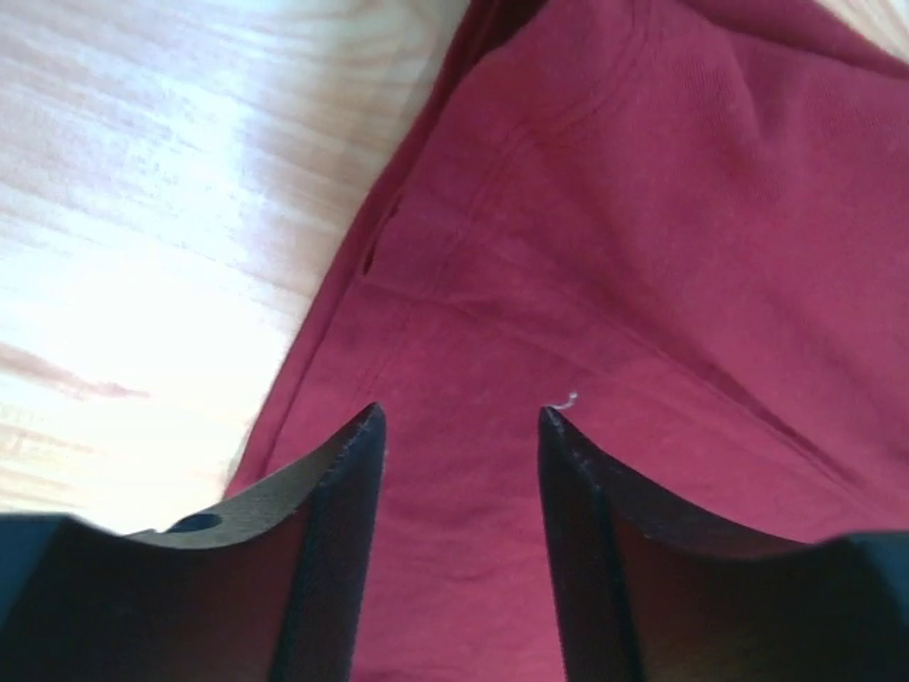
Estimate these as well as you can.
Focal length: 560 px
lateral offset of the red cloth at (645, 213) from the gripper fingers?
Right by 5.6 cm
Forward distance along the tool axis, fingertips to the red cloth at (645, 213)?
5.8 cm
